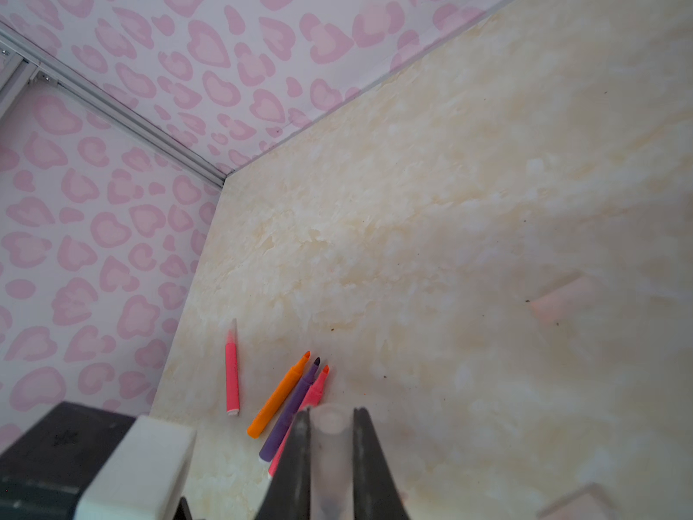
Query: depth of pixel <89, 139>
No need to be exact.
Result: ~58 centimetres
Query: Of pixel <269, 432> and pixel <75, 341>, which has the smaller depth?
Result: pixel <269, 432>
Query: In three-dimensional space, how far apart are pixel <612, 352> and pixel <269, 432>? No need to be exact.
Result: ~32 centimetres
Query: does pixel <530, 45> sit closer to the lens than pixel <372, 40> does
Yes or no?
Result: yes
